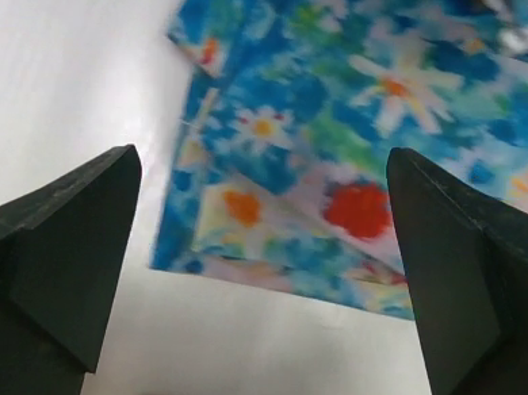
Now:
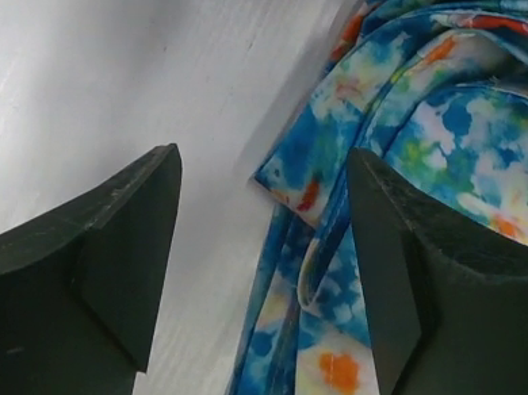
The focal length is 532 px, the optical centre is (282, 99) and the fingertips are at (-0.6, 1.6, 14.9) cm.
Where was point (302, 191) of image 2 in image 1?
[202, 46]
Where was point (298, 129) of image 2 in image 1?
out of view
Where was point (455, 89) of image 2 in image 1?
out of view
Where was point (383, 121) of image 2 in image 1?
out of view
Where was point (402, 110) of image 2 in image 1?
out of view
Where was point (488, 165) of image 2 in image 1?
[381, 30]
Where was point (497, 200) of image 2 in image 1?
[388, 63]
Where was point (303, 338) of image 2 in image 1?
[211, 176]
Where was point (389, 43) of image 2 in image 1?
out of view
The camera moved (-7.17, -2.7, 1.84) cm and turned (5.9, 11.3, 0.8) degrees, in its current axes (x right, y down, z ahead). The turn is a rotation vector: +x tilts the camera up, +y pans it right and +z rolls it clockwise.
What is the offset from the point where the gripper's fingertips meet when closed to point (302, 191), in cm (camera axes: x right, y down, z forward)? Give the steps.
In image 1: (202, 46)
Lens distortion: small
Without the rotation = (202, 46) rotated by (-5.9, -11.3, -0.8) degrees = (90, 102)
Parallax in x = 90 - 302 = -212 px
Pixels from centre = 90 - 282 = -192 px
Depth = (focal length * move right - pixels from centre * move ahead) / parallax = (532 * (-7.17) - (-192) * 1.84) / (-212) = (-3814.44 - (-353.28)) / (-212) = -3461.16 / (-212) = 16.3 cm
Right of the camera = (x - centre x) * depth / focal length = (302 - 282) * 16.3 / 532 = 0.6 cm
Down from the camera = (y - centre y) * depth / focal length = (191 - 99) * 16.3 / 532 = 2.8 cm
Offset = (right, down, depth) - fingertips = (0.6, 2.8, 16.3) - (-0.6, 1.6, 14.9) = (1.2, 1.2, 1.4) cm
Is that point where the fingertips would close? no
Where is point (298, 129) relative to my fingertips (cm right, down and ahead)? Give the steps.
In image 1: out of view, so can't triangulate
Depth ~ 16.0 cm
Right of the camera = (x - centre x) * depth / focal length = (298 - 282) * 16.0 / 532 = 0.5 cm
Down from the camera = (y - centre y) * depth / focal length = (129 - 99) * 16.0 / 532 = 0.9 cm
Offset = (right, down, depth) - fingertips = (0.5, 0.9, 16.0) - (-0.6, 1.6, 14.9) = (1.1, -0.7, 1.1) cm
Is that point where the fingertips would close? maybe
